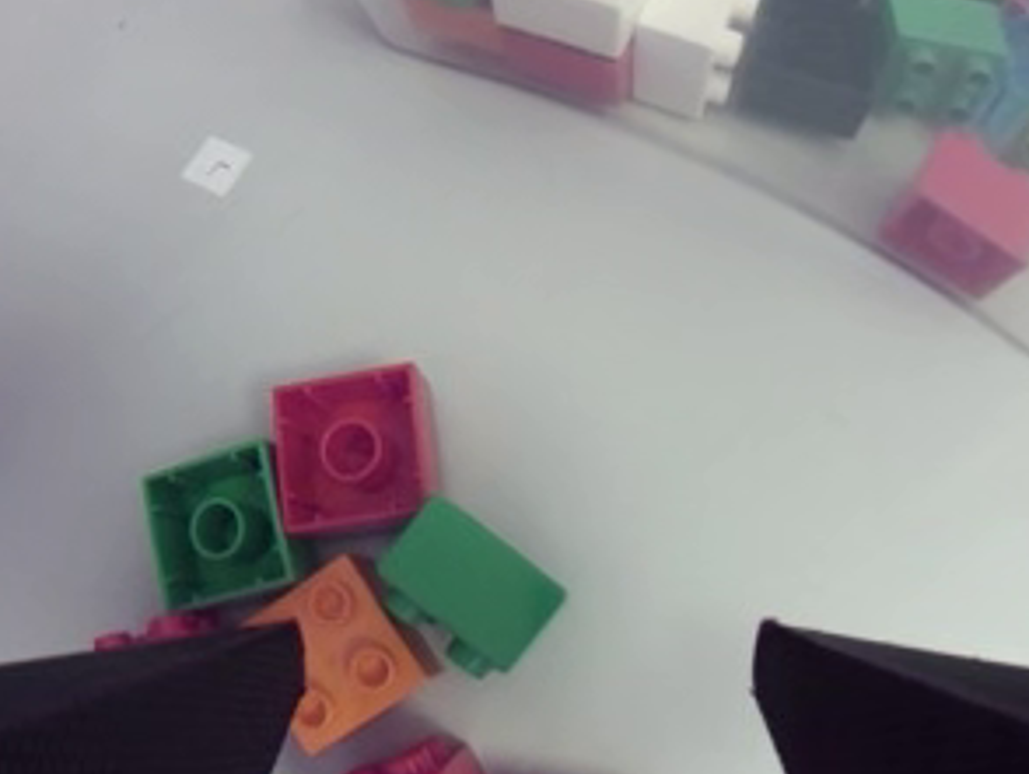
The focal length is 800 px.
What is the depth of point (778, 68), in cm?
13.4
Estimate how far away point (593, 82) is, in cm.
17.6
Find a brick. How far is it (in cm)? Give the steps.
Location: (397, 604)
Edges: (400, 535), (531, 645)
Apparent size = √((531 - 400)² + (645 - 535)²) = 171 px
Actual size ≈ 3.2 cm
Distance from the camera = focal length × actual size / apparent size = 800 × 3.2 / 171 = 15.0 cm
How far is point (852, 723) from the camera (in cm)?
8.0
